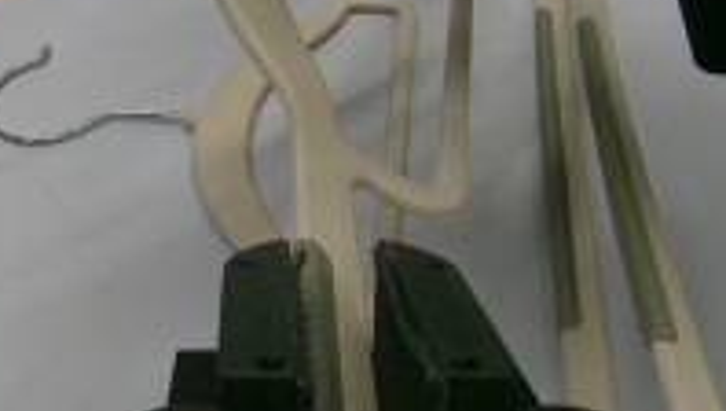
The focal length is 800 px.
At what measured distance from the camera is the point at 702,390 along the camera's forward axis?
8.44 inches

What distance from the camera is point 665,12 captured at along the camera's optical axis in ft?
1.076

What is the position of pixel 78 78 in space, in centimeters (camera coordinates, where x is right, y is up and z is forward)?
(-10.7, 4.8, 29.2)

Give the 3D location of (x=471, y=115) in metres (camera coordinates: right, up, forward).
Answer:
(0.036, 0.030, 0.284)

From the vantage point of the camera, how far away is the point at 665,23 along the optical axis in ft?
1.060

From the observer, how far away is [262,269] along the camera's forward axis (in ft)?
0.313

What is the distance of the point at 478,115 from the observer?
284 mm

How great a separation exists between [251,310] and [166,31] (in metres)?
0.249

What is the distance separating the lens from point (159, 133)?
273 mm

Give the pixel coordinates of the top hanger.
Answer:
[298, 170]

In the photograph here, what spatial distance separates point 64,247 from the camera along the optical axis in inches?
9.31

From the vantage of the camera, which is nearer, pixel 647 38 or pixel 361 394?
pixel 361 394

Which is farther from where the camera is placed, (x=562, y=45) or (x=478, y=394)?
(x=562, y=45)

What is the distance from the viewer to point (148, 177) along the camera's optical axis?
0.258 metres

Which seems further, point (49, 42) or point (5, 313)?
point (49, 42)

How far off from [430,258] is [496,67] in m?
0.213

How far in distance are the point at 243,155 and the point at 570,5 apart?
0.149 m

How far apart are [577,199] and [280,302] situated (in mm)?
184
